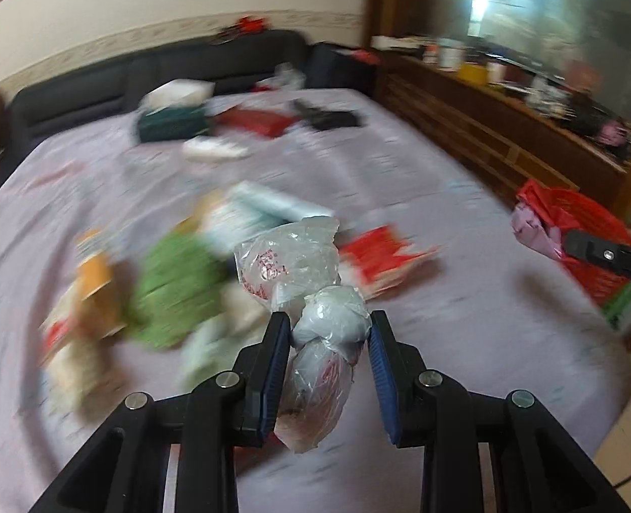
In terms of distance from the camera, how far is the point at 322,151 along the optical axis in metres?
0.459

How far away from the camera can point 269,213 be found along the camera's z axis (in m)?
0.276

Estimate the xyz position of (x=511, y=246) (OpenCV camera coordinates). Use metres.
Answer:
(0.238, -0.009, 0.323)

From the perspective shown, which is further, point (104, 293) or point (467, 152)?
point (467, 152)

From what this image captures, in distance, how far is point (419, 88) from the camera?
0.988m

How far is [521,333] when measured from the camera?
9.35 inches

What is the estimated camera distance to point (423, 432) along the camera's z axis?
62mm

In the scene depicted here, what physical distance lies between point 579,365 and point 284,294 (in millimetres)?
291

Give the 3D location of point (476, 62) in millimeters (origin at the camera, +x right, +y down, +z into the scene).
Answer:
(537, -648, 787)

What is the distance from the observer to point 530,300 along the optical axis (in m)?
0.264

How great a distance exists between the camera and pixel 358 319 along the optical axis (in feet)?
0.360

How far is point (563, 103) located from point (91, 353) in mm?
941

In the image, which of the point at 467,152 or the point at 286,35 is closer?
the point at 467,152

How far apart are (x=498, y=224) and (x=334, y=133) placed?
0.324 m

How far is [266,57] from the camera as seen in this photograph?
52.16 inches

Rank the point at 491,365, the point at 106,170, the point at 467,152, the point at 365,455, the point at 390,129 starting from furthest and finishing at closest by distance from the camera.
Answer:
the point at 467,152
the point at 390,129
the point at 106,170
the point at 491,365
the point at 365,455

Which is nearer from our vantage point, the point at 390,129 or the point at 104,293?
the point at 104,293

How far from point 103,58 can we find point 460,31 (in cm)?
181.3

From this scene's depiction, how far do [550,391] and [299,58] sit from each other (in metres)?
1.644

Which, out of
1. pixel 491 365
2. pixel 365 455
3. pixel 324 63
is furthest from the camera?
pixel 324 63

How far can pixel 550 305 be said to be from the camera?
0.257 metres

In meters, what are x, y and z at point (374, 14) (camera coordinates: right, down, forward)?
(0.293, -1.251, 1.223)

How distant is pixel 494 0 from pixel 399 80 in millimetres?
554
